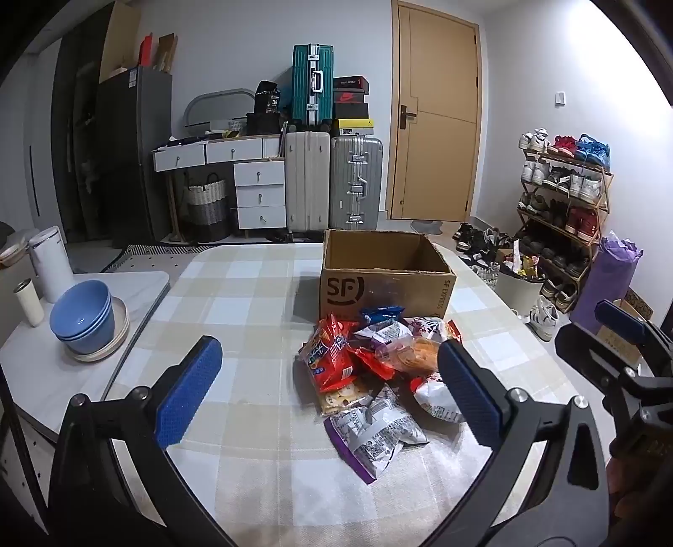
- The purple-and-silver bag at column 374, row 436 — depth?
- 24.2 cm
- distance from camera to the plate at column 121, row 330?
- 43.3 cm
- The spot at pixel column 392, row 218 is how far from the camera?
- 270.7 cm
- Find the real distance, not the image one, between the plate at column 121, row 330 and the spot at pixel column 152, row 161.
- 195.0 cm
